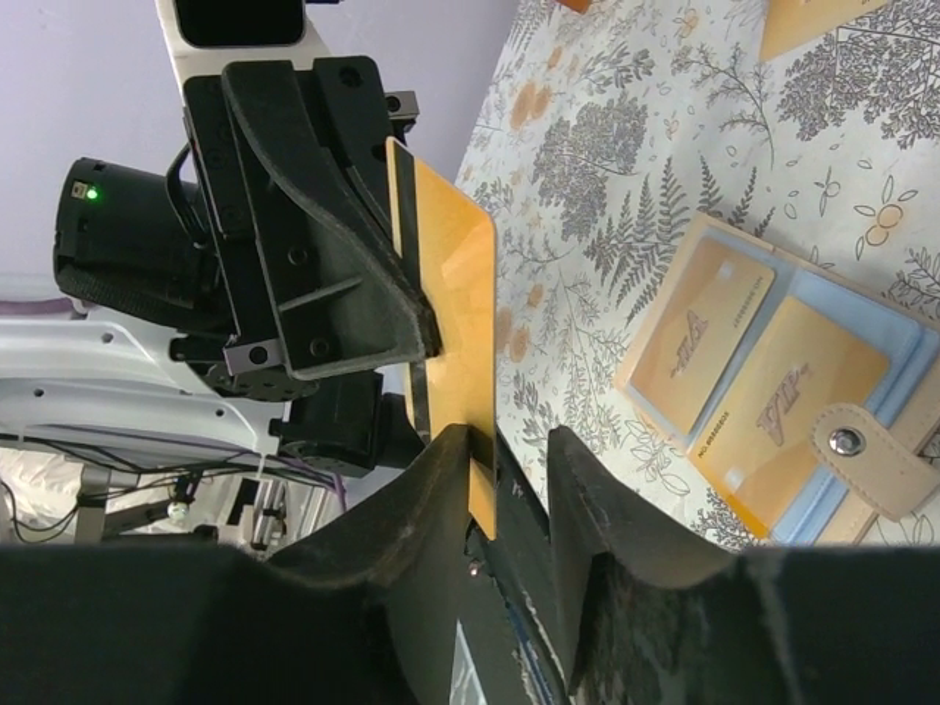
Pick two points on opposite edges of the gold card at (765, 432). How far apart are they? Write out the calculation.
True span ≈ 8.5 cm
Opposite edges: (721, 496), (841, 327)
Apparent span = √((841 - 721)² + (496 - 327)²) = 207 px
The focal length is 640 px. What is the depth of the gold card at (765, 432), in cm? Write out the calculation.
Distance = focal length · true span / apparent span = 640 · 8.5 / 207 = 26.3 cm
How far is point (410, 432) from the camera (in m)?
0.517
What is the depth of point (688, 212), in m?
0.343
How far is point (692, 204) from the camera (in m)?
0.341
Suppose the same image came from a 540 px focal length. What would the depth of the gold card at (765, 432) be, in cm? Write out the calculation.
Distance = focal length · true span / apparent span = 540 · 8.5 / 207 = 22.2 cm
